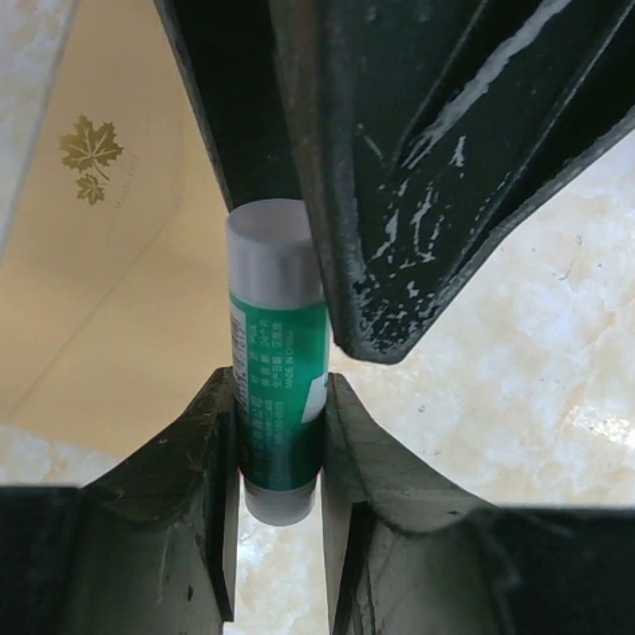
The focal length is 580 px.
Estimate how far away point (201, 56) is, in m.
0.10
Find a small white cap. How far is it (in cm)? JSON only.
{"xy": [272, 259], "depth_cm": 9.4}
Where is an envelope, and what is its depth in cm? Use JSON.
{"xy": [102, 346], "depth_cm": 23.6}
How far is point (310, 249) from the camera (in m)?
0.10
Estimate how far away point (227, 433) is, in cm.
10.8
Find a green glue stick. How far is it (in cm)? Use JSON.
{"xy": [280, 319], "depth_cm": 10.0}
